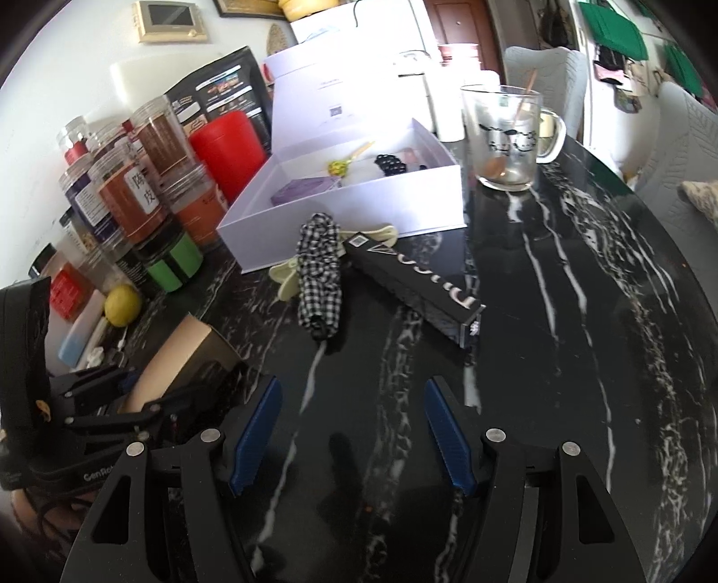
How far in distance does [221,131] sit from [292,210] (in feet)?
0.713

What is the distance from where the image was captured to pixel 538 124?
0.577ft

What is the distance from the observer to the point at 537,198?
0.224 meters

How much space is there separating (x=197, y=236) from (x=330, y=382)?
0.281 meters

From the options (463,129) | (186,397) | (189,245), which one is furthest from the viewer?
(463,129)

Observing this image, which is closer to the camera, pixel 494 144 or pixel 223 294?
pixel 494 144

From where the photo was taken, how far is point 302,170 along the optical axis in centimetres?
39.7

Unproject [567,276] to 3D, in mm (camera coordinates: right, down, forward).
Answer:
(159, -22, 159)

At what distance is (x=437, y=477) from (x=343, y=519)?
51mm

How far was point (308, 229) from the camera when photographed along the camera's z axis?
201 millimetres

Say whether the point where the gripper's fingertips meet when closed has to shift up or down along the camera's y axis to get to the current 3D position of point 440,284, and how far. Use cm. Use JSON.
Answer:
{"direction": "up", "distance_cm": 4.9}

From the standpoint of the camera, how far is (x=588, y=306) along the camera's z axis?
5.44 inches

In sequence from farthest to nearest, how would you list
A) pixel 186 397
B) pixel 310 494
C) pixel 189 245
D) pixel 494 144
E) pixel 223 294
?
pixel 189 245 → pixel 223 294 → pixel 494 144 → pixel 186 397 → pixel 310 494

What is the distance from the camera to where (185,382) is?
15.1cm

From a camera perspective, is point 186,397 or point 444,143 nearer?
point 186,397

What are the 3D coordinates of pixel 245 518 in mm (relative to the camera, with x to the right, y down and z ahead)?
(-62, 123, 116)

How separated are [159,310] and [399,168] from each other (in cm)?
33.9

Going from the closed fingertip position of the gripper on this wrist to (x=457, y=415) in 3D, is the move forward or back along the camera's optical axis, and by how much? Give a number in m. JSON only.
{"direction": "back", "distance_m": 0.045}

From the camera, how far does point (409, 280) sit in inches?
6.53

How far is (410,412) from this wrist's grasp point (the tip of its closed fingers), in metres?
0.037

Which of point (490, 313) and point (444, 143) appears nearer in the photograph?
point (490, 313)

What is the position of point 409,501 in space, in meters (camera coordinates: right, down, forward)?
(0.027, 0.094, 0.107)

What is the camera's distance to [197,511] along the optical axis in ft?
0.143

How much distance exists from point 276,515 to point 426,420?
0.324ft

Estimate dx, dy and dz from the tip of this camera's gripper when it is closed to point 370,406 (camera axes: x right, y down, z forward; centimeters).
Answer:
(0.9, 1.9, 1.8)

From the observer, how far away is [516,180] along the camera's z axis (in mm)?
227

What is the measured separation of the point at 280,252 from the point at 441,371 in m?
0.181
